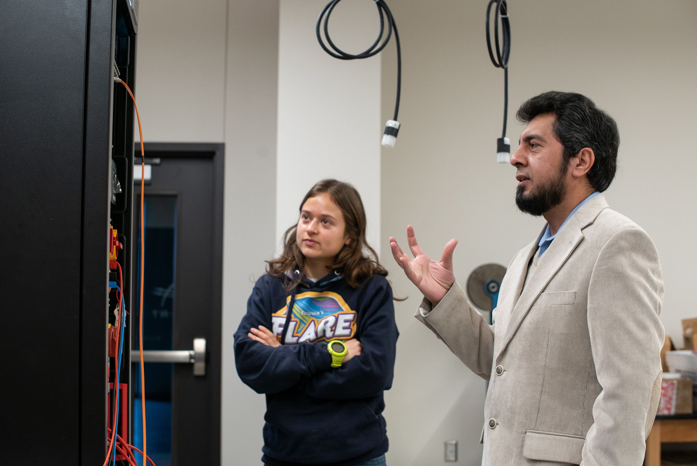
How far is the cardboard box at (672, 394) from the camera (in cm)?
272.3
